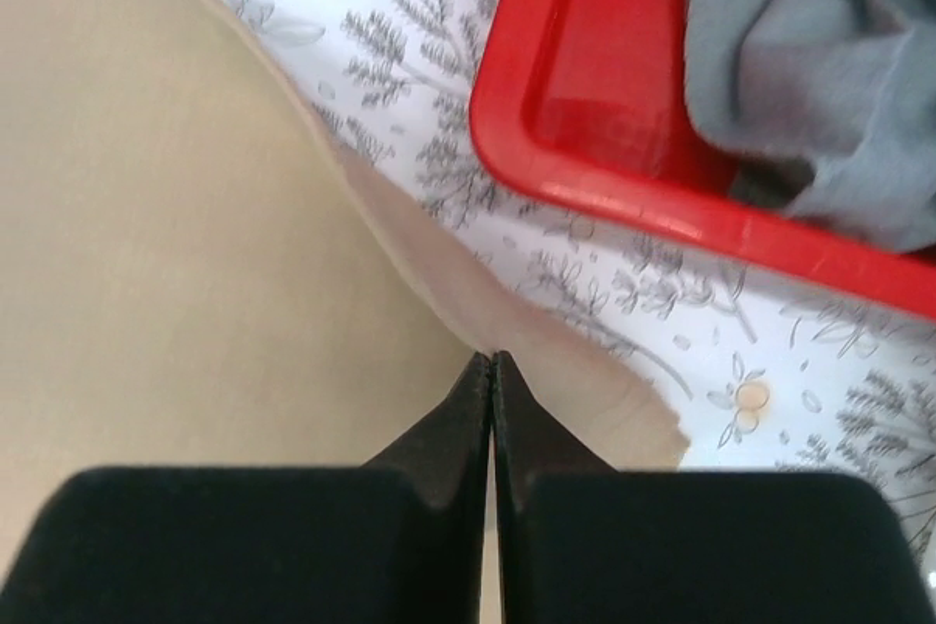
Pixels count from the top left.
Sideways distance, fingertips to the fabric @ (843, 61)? Right by 10.1cm.
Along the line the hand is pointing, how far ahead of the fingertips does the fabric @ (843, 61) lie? 8.1cm.
